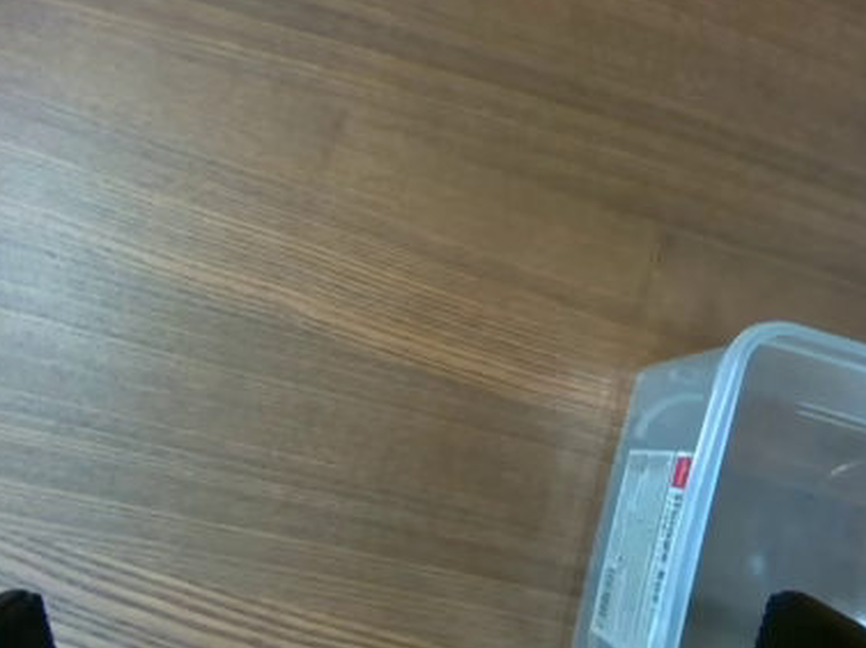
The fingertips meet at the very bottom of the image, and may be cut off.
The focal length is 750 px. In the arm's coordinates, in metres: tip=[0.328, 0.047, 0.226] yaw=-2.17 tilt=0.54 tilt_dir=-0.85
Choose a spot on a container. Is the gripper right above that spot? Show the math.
Container: at (839, 474)
Spot straight below the gripper: (328, 478)
Gap right in the picture ≈ 0.254 m
Gap up in the picture ≈ 0.000 m
Picture right, in the arm's axes = (cos(yaw), sin(yaw)) = (cos(-2.17), sin(-2.17)) = (-0.564, -0.826)
Picture up, in the arm's axes = (-sin(yaw), cos(yaw)) = (0.826, -0.564)
Move = gap right × picture right + gap up × picture up = 0.254 × (-0.564, -0.826) + 0.000 × (0.826, -0.564) = (-0.143, -0.210) m
Goal = tip + move = (0.328, 0.047) + (-0.143, -0.210) = (0.185, -0.163) m
Length of the move = √((-0.143)² + (-0.210)²) = 0.254 m
Lined up (within 0.02 m)? 0.254 ≥ 0.02, so no
